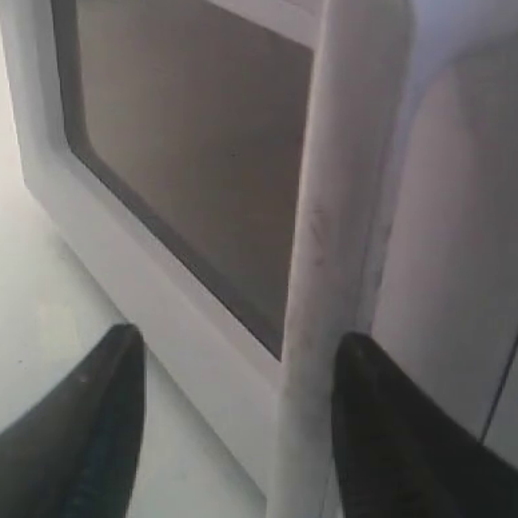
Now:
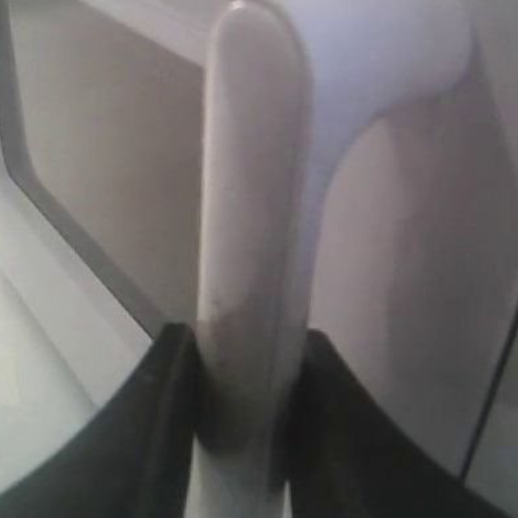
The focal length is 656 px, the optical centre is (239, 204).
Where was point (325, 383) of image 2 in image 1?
moved
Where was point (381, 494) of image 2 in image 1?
on the gripper
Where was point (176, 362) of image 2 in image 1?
on the gripper
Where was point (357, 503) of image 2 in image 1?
on the gripper
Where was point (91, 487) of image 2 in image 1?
on the gripper
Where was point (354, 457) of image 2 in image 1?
on the gripper
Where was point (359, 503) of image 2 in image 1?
on the gripper
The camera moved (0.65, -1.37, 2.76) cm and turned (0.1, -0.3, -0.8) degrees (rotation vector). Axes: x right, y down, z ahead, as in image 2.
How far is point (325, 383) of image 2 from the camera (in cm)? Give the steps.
Match in image 1: it moved, so can't triangulate
Depth ≈ 9.1 cm
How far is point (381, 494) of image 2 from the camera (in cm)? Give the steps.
Match in image 1: it moves with the camera, so can't triangulate
Depth ≈ 6.8 cm
